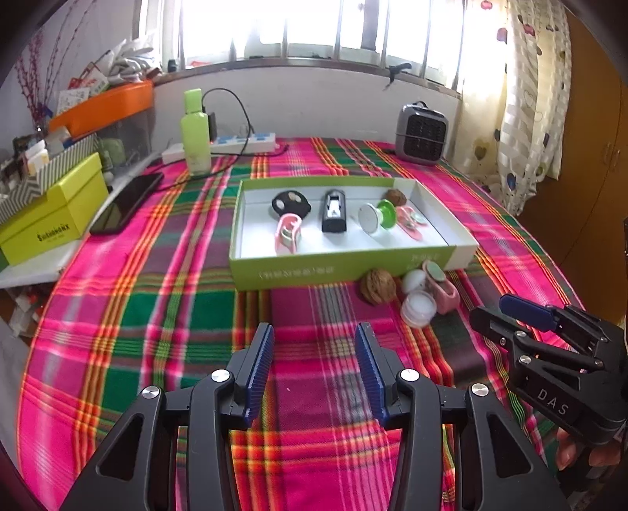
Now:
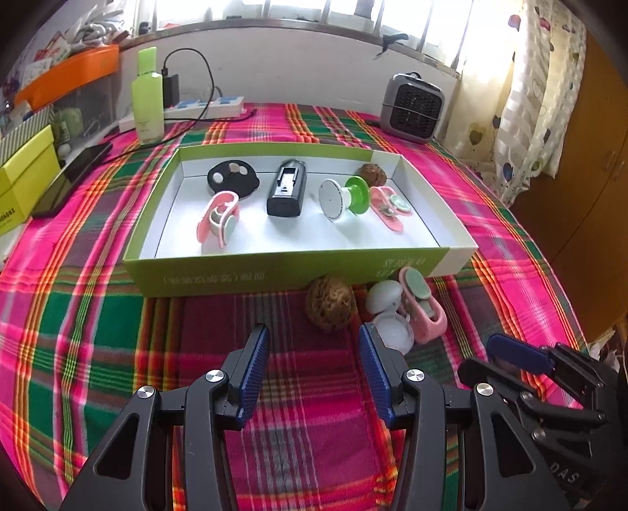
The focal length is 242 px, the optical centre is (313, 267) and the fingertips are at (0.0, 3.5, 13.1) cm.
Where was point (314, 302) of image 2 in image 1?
[368, 284]
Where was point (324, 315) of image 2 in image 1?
[376, 292]
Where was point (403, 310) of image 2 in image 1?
[427, 290]
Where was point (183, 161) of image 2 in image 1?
[245, 191]
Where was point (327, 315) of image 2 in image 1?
[379, 292]
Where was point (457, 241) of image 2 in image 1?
[463, 241]
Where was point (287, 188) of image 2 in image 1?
[336, 212]
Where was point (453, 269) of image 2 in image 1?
[462, 263]
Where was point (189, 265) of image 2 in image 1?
[279, 262]
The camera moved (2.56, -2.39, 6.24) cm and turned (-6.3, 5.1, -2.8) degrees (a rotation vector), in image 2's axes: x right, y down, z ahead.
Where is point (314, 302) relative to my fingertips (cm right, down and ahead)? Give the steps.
In image 1: (368, 284)
Lens distortion: small
Corrected for the turn = (368, 284) rotated by (6.3, -5.1, 2.8) degrees = (345, 259)
Parallax in y = 259 - 302 = -43 px
Pixels from centre = 259 - 267 = -8 px
Depth = (focal length * move down - pixels from centre * move ahead) / parallax = (242 * (-2.39) - (-8) * 6.24) / (-43) = (-578.38 - (-49.92)) / (-43) = -528.46 / (-43) = 12.3 cm
Right of the camera = (x - centre x) * depth / focal length = (314 - 313) * 12.3 / 242 = 0.1 cm
Down from the camera = (y - centre y) * depth / focal length = (302 - 267) * 12.3 / 242 = 1.8 cm
Offset = (right, down, depth) - fingertips = (0.1, 1.8, 12.3) - (0.0, 3.5, 13.1) = (0.1, -1.7, -0.8) cm
Between the fingers? no
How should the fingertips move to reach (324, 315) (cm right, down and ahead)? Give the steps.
In image 1: (376, 292)
Lens distortion: small
Corrected for the turn = (376, 292) rotated by (6.3, -5.1, 2.8) degrees = (353, 268)
Parallax in y = 268 - 315 = -47 px
Pixels from centre = 268 - 267 = 1 px
Depth = (focal length * move down - pixels from centre * move ahead) / parallax = (242 * (-2.39) - 1 * 6.24) / (-47) = (-578.38 - 6.24) / (-47) = -584.62 / (-47) = 12.4 cm
Right of the camera = (x - centre x) * depth / focal length = (324 - 313) * 12.4 / 242 = 0.6 cm
Down from the camera = (y - centre y) * depth / focal length = (315 - 267) * 12.4 / 242 = 2.5 cm
Offset = (right, down, depth) - fingertips = (0.6, 2.5, 12.4) - (0.0, 3.5, 13.1) = (0.6, -1.0, -0.7) cm
Between the fingers? maybe
